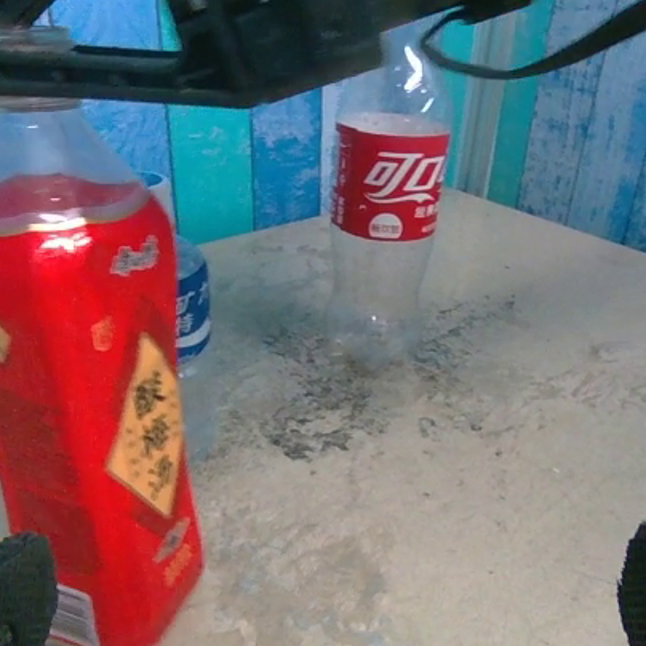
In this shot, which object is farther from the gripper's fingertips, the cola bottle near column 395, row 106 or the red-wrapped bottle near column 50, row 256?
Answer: cola bottle
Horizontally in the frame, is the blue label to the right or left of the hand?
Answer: left
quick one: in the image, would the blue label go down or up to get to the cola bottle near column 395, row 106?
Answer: up
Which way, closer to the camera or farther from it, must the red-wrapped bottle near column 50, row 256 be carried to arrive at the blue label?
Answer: farther
